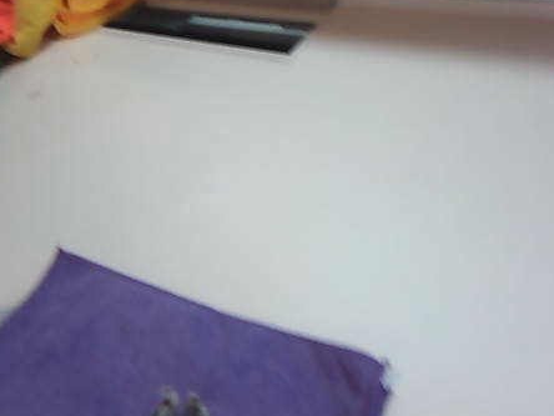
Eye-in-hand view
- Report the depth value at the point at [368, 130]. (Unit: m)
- 0.520 m
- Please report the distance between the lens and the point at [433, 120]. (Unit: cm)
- 50.8 cm
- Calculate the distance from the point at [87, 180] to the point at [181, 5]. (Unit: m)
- 0.356 m
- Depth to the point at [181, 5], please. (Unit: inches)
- 31.7 in
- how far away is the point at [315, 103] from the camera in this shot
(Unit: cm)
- 56.8 cm
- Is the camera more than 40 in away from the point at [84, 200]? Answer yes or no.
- no
